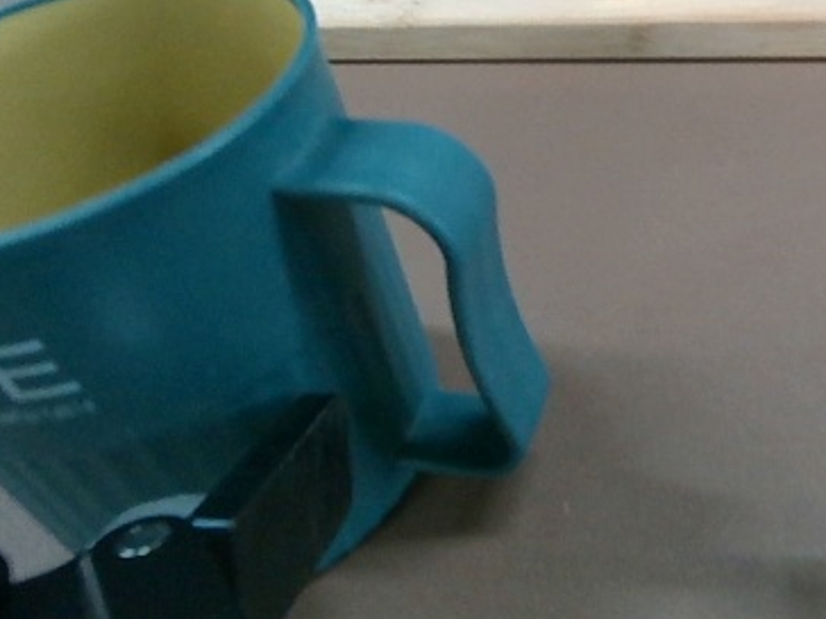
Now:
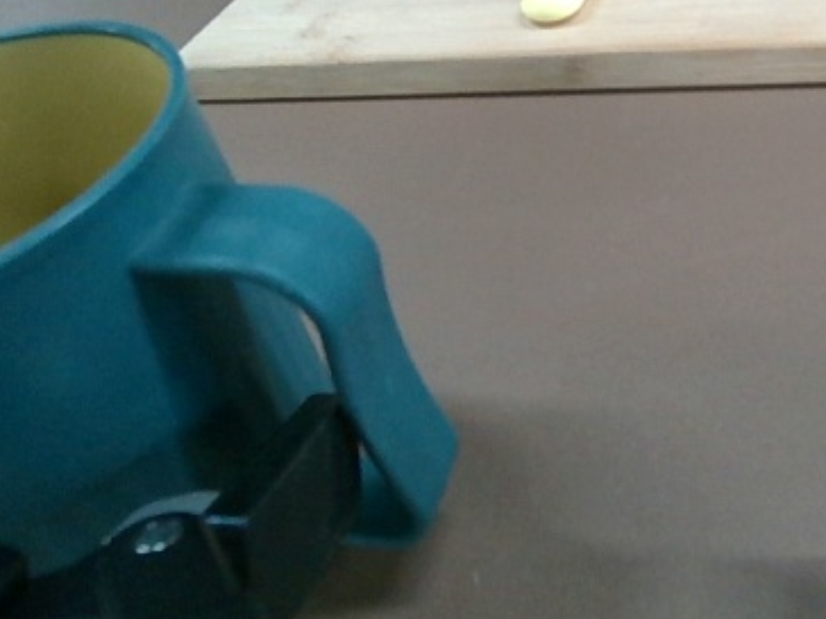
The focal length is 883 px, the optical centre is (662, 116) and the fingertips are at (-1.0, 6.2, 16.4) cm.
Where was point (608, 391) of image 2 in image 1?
[684, 341]
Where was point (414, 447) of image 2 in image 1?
[520, 378]
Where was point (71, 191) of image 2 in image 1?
[203, 124]
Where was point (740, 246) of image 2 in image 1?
[806, 209]
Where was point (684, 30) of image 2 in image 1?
[747, 2]
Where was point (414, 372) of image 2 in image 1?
[522, 307]
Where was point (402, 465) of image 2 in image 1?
[505, 398]
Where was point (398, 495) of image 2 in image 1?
[499, 426]
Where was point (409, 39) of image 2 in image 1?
[475, 5]
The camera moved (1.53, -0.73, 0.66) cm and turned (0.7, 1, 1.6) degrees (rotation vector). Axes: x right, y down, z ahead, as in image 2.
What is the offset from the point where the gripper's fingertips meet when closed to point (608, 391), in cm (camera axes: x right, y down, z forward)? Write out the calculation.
In image 1: (684, 341)
Lens distortion: small
With the camera's turn undone = (684, 341) rotated by (-0.7, -1, -1.6) degrees = (675, 352)
Parallax in x = 675 - 608 = 67 px
Pixels from centre = 675 - 662 = 13 px
Depth = (focal length * move right - pixels from centre * move ahead) / parallax = (883 * 1.53 - 13 * 0.66) / 67 = (1350.99 - 8.58) / 67 = 1342.41 / 67 = 20.0 cm
Right of the camera = (x - centre x) * depth / focal length = (608 - 662) * 20.0 / 883 = -1.2 cm
Down from the camera = (y - centre y) * depth / focal length = (391 - 116) * 20.0 / 883 = 6.2 cm
Offset = (right, down, depth) - fingertips = (-1.2, 6.2, 20.0) - (-1.0, 6.2, 16.4) = (-0.2, 0.0, 3.6) cm
Between the fingers? no
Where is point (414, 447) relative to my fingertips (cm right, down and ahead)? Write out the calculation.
In image 1: (520, 378)
Lens distortion: small
With the camera's turn undone = (520, 378) rotated by (-0.7, -1, -1.6) degrees = (511, 395)
Parallax in x = 511 - 414 = 97 px
Pixels from centre = 511 - 662 = -151 px
Depth = (focal length * move right - pixels from centre * move ahead) / parallax = (883 * 1.53 - (-151) * 0.66) / 97 = (1350.99 - (-99.66)) / 97 = 1450.65 / 97 = 15.0 cm
Right of the camera = (x - centre x) * depth / focal length = (414 - 662) * 15.0 / 883 = -4.2 cm
Down from the camera = (y - centre y) * depth / focal length = (447 - 116) * 15.0 / 883 = 5.6 cm
Offset = (right, down, depth) - fingertips = (-4.2, 5.6, 15.0) - (-1.0, 6.2, 16.4) = (-3.2, -0.6, -1.4) cm
Between the fingers? maybe
